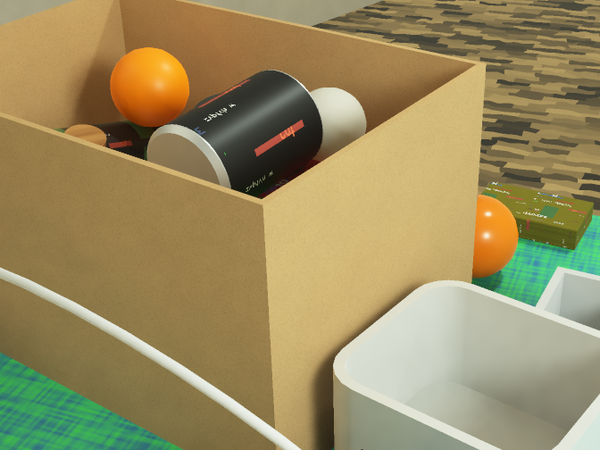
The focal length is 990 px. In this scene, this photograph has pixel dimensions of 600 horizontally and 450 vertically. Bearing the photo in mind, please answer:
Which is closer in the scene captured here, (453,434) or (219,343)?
(453,434)

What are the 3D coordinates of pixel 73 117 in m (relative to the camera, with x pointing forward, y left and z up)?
(0.918, 0.209, 0.099)

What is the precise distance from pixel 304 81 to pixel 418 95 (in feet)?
0.360

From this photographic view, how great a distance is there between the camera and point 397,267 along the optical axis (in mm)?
697

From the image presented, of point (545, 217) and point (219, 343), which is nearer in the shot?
point (219, 343)

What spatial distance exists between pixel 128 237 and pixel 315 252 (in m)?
0.122

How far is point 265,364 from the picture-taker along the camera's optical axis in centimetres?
60.0

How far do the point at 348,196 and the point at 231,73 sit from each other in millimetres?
299

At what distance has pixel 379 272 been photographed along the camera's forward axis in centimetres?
67.6

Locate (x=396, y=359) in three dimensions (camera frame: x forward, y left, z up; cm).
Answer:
(69.5, -6.8, -9.4)

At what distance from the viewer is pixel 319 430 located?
66.9 cm

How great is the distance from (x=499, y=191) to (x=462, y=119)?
0.272 m

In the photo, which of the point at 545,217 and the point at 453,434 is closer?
the point at 453,434

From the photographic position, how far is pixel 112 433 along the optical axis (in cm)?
71.3

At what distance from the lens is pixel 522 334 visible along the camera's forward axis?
0.686 metres

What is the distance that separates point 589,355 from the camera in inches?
25.88

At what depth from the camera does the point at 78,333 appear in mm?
717
